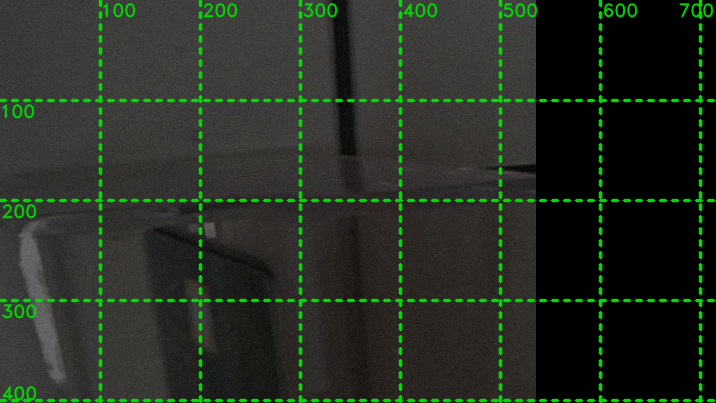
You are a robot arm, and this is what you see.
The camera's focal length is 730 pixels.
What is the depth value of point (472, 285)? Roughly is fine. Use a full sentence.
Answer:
In this image, the depth of point (472, 285) is roughly 15 centimetres.
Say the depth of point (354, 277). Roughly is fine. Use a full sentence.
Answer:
The camera is separated from point (354, 277) by 15 centimetres.
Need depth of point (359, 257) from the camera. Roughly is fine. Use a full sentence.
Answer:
Point (359, 257) appears at a camera distance of 15 centimetres.
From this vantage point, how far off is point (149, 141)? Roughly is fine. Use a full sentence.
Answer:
From where the picture was taken, point (149, 141) is about 14 centimetres away.
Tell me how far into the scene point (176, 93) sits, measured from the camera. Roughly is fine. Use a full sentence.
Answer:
Point (176, 93) is at a depth of 14 centimetres.
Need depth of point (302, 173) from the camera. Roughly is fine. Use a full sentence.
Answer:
The photo places point (302, 173) at a depth of 14 centimetres.
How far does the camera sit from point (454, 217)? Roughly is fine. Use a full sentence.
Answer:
Judging by eye, point (454, 217) is 15 centimetres from the camera.
